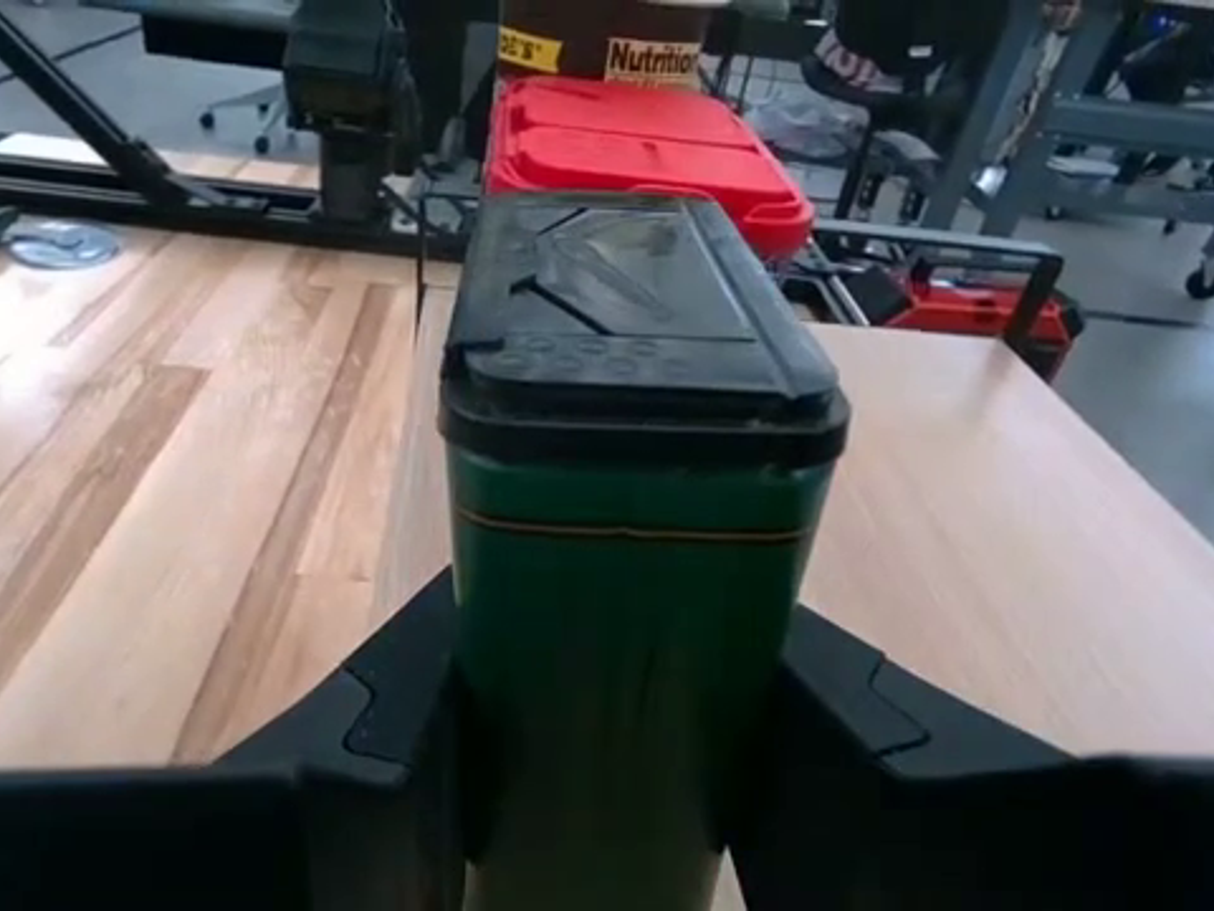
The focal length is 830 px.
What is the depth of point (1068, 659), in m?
0.164
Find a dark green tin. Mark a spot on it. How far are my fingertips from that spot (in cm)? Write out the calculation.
Where the fingertips would meet: pixel (590, 597), depth ≈ 10.9 cm
Dark green tin: pixel (641, 482), depth ≈ 6.2 cm
Forward = object depth - fingertip depth = 6.2 - 10.9 = -4.7 cm
Right of the fingertips ≈ -0.1 cm
Down from the fingertips ≈ -1.7 cm
Total distance = sqrt(forward^2 + right^2 + down^2) = sqrt((-4.7)^2 + (-0.1)^2 + (-1.7)^2) = 5.0 cm
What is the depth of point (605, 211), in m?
0.093
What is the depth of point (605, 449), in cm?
6.0
